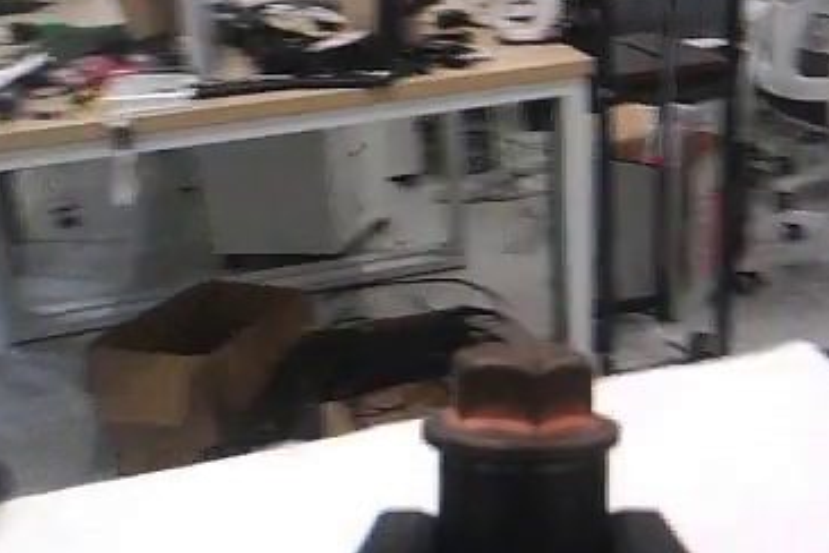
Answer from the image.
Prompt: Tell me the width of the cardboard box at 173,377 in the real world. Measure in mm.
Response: 433 millimeters

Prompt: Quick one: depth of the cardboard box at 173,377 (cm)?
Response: 196.0 centimeters

